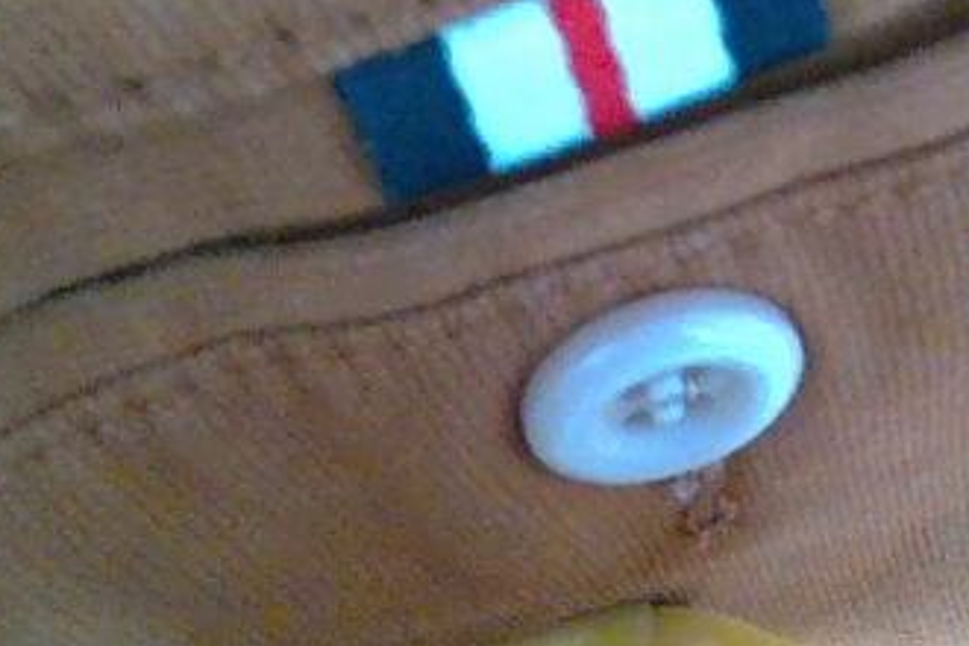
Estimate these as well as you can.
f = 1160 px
### How wide does the white button located at (653,392) measure?
17 millimetres.

### How much distance separates the camera from the white button located at (653,392)?
69 millimetres.

